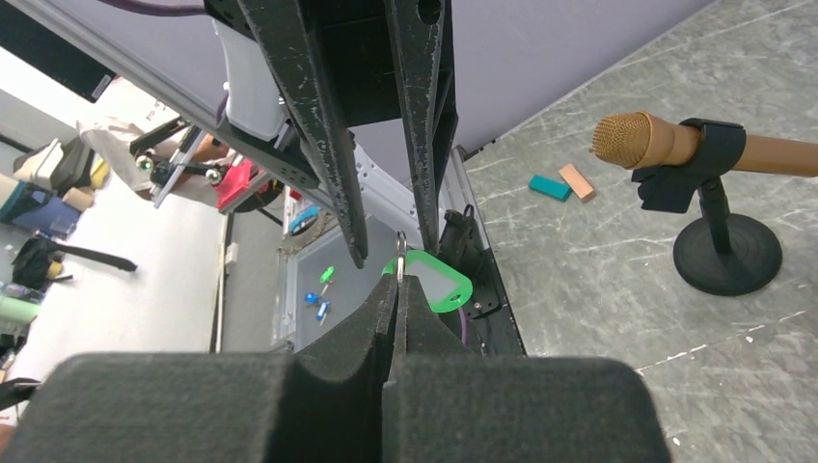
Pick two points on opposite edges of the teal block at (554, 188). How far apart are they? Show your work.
Actual size ≈ 7.1 cm
Endpoints: (532, 180), (569, 194)
Size in the image = √((569 − 532)² + (194 − 180)²) = 40 px
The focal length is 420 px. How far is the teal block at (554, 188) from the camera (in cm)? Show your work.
Depth = focal length × actual size ÷ size in the image = 420 × 7.1 ÷ 40 = 74.5 cm
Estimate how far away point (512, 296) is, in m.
0.678
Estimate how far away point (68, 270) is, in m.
2.222
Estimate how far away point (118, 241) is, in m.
2.520
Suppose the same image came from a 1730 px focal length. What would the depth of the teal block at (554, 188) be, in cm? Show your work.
Depth = focal length × actual size ÷ size in the image = 1730 × 7.1 ÷ 40 = 307.1 cm
